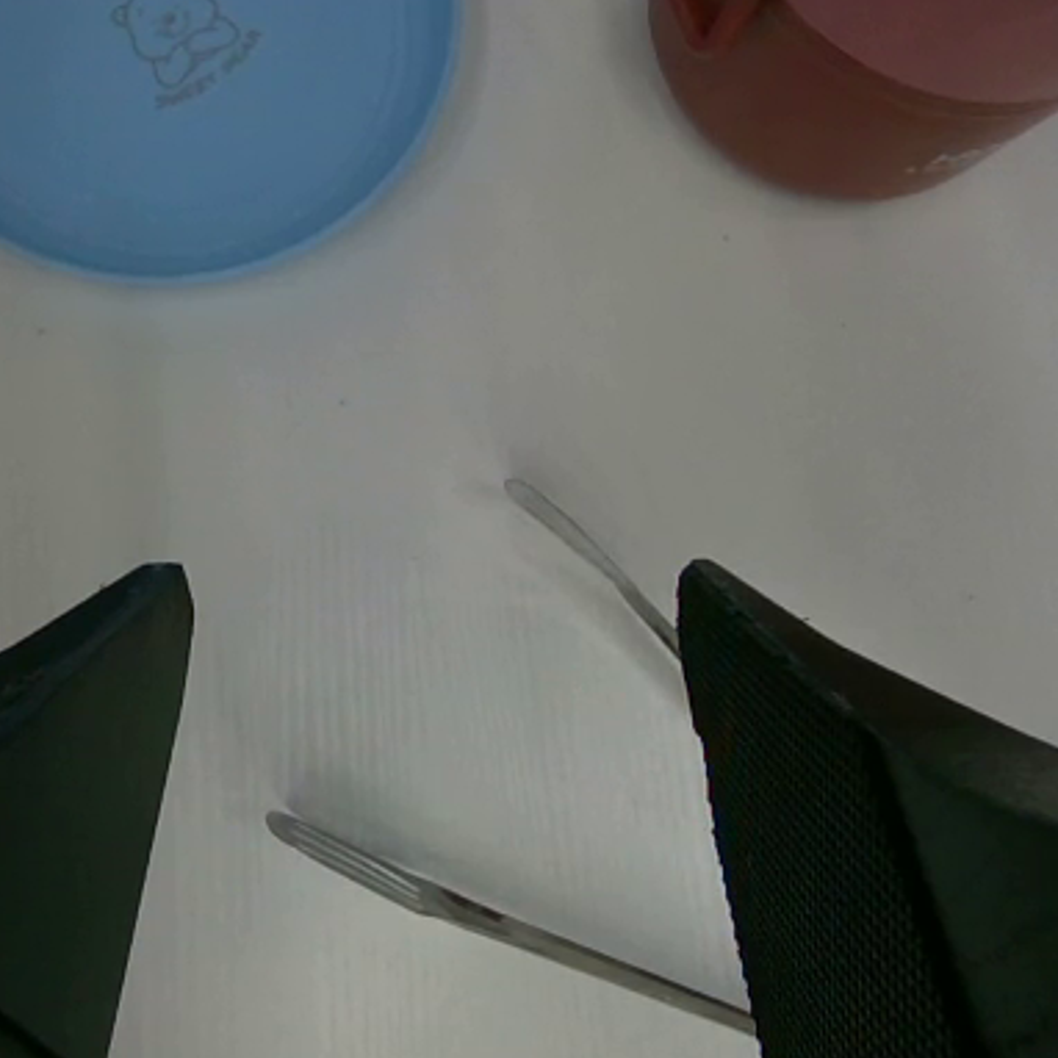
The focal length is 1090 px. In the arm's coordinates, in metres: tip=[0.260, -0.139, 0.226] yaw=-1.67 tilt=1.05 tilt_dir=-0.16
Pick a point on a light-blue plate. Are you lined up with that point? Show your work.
Light-blue plate: at (162, 6)
Going straight down, the gripper lands at: (369, 624)
Offset right in the picture ~ -0.075 m
Offset up in the picture ~ 0.213 m
Picture right, in the arm's axes = (cos(yaw), sin(yaw)) = (cos(-1.67), sin(-1.67)) = (-0.099, -0.995)
Picture up, in the arm's axes = (-sin(yaw), cos(yaw)) = (0.995, -0.099)
Move = offset right * picture right + offset up * picture up = -0.075 * (-0.099, -0.995) + 0.213 * (0.995, -0.099) = (0.219, 0.054) m
Goal = tip + move = (0.260, -0.139) + (0.219, 0.054) = (0.479, -0.085) m
Distance to move = sqrt(0.219**2 + 0.054**2) = 0.226 m
Lined up (within 0.02 m)? 0.226 >= 0.02, so no
